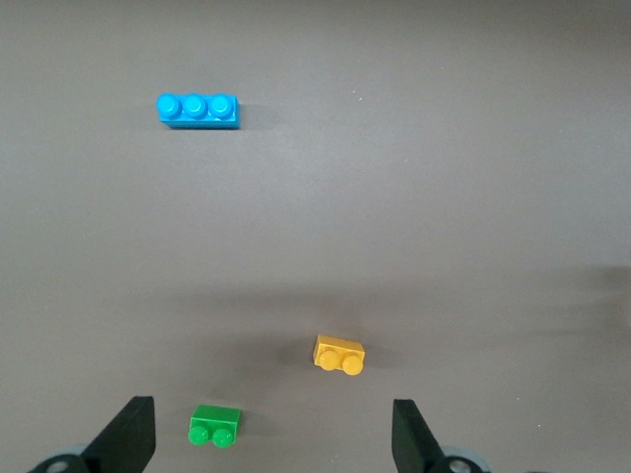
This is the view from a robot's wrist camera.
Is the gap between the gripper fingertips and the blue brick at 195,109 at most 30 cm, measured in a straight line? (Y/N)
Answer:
N.
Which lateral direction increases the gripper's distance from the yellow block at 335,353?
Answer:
Left.
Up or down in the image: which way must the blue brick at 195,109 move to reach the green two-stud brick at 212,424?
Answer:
Down.
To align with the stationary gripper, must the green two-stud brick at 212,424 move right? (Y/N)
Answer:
Y.
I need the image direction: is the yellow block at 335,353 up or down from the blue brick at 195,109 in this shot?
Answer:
Down.
